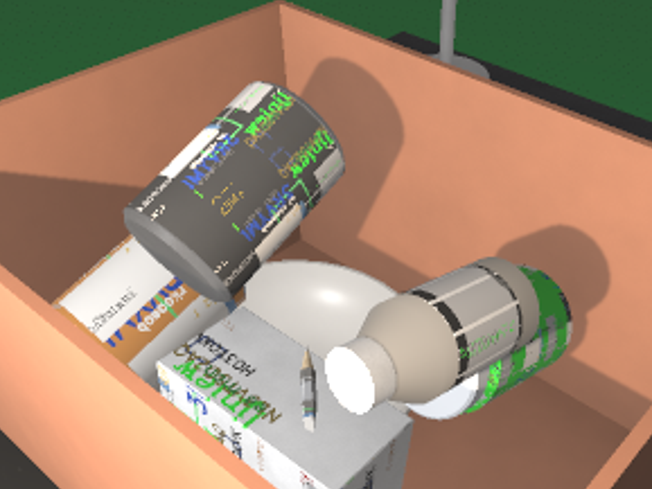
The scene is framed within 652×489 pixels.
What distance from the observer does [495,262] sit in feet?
1.210

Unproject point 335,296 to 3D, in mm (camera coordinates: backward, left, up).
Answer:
(-604, -8, -42)

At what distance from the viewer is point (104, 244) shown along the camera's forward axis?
0.558m

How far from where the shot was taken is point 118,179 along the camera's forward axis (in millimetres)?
544

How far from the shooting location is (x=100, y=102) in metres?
0.511

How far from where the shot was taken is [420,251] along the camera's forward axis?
0.596 m

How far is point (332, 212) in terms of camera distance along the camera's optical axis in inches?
25.92

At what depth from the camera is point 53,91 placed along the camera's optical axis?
0.486 meters

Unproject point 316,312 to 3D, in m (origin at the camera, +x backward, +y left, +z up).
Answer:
(-0.606, 0.006, -0.054)

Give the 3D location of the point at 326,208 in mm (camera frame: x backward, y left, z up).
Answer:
(-663, -2, 30)

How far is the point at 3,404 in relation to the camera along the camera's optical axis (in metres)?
0.495

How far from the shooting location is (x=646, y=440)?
0.253 meters
